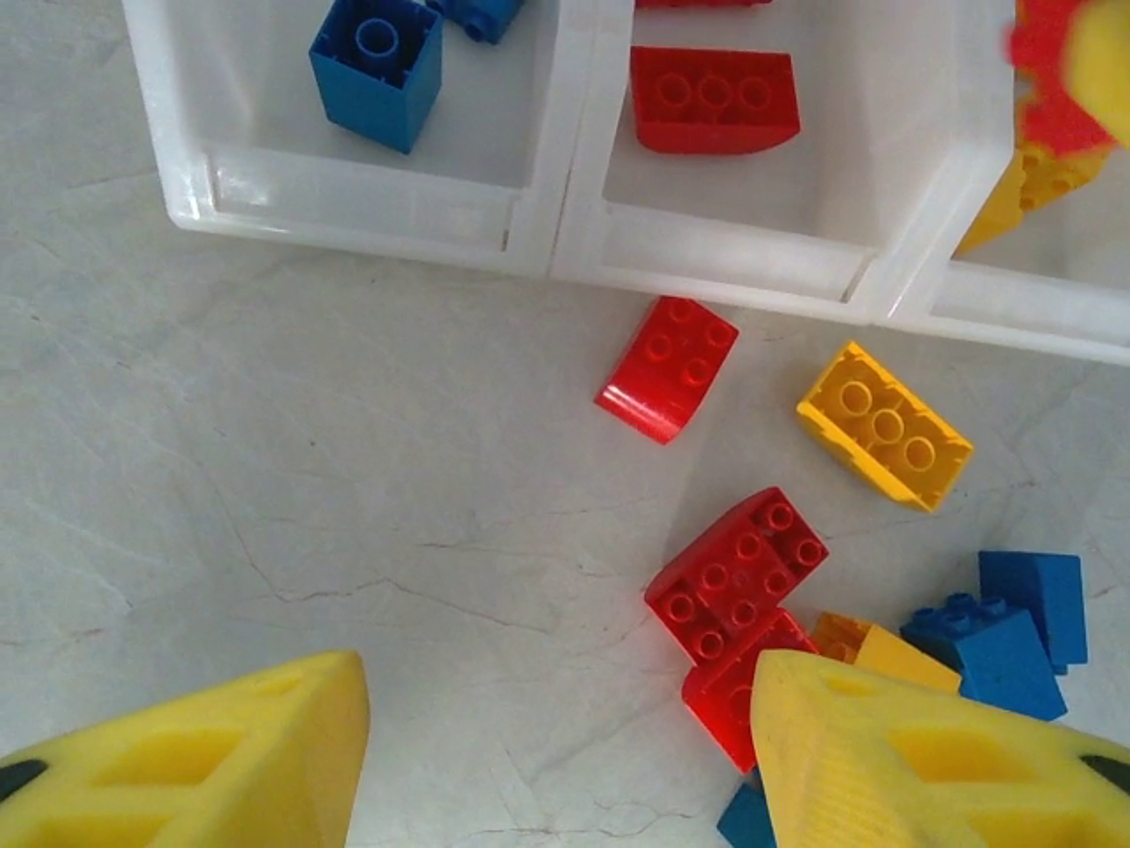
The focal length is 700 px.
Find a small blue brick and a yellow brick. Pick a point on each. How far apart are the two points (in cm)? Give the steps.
Small blue brick: at (986, 640), depth ~ 23.9 cm
Yellow brick: at (860, 414), depth ~ 25.3 cm
Offset in the image plane ~ 8.8 cm
Depth offset = 25.3 - 23.9 = 1.4 cm
Total distance = sqrt(offset in the image plane**2 + depth offset**2) = sqrt(8.8**2 + 1.4**2) = 8.9 cm
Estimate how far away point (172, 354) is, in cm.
23.7
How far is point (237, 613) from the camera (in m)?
0.230
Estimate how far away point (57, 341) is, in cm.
23.1
